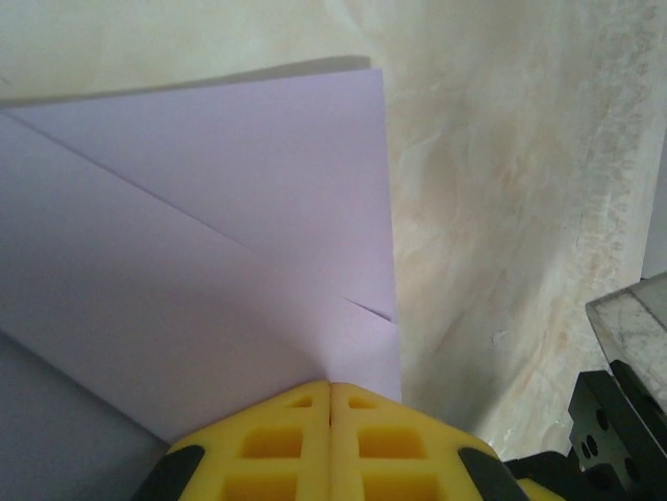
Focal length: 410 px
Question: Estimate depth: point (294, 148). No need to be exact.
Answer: 8 cm

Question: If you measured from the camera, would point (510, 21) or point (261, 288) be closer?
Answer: Point (261, 288)

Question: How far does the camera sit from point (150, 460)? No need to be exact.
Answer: 7 cm

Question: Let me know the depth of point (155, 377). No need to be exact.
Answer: 6 cm

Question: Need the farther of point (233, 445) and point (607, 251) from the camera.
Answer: Point (607, 251)

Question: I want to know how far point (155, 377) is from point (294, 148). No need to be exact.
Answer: 5 cm

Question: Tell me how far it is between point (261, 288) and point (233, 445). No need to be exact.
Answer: 3 cm

